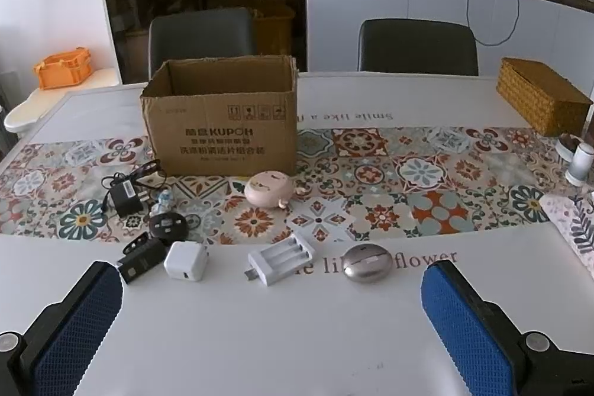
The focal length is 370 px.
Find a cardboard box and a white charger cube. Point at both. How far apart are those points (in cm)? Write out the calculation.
Cardboard box: pixel (215, 115), depth ≈ 52.4 cm
White charger cube: pixel (185, 262), depth ≈ 42.0 cm
Gap in the image plane ≈ 18.9 cm
Depth gap = 52.4 - 42.0 = 10.4 cm
Straight-line distance = sqrt(gap in the image plane^2 + depth gap^2) = sqrt(18.9^2 + 10.4^2) = 21.6 cm
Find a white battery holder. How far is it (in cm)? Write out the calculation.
Location: (290, 254)
Edges: (246, 275), (310, 246)
Size in the image = sqrt((310 - 246)^2 + (275 - 246)^2) = 70 px
Physical size ≈ 8.8 cm
Distance = focal length * physical size / size in the image = 370 * 8.8 / 70 = 46.5 cm
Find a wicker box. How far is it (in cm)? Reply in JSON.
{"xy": [544, 97], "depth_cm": 63.8}
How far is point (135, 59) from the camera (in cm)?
155.8
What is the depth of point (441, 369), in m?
0.310
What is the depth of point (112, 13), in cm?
139.0
